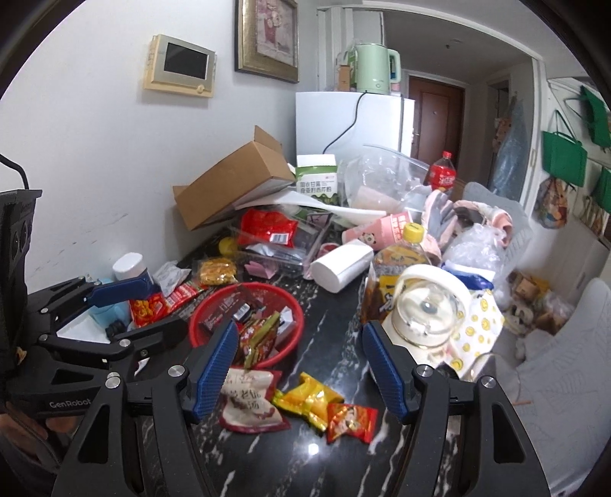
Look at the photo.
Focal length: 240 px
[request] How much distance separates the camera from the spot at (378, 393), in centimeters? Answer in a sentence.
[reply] It's 29.3 cm away.
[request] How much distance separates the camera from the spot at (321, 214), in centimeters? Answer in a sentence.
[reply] It's 62.0 cm away.
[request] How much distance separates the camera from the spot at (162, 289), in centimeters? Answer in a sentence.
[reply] It's 44.8 cm away.
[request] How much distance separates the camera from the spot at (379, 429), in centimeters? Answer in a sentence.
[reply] It's 24.6 cm away.
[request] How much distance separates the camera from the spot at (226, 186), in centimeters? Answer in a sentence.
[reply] It's 44.7 cm away.
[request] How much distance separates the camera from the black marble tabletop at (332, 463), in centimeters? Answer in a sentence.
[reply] It's 21.2 cm away.
